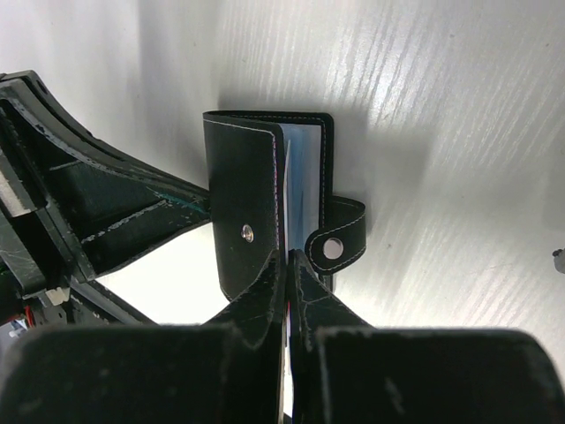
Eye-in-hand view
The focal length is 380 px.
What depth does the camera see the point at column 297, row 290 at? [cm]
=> 10.0 cm
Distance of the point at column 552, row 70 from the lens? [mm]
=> 133 mm
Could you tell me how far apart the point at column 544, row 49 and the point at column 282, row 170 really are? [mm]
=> 105 mm
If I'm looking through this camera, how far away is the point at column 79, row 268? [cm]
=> 19.3 cm
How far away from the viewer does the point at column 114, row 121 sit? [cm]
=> 27.0 cm
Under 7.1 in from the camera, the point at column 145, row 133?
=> nope
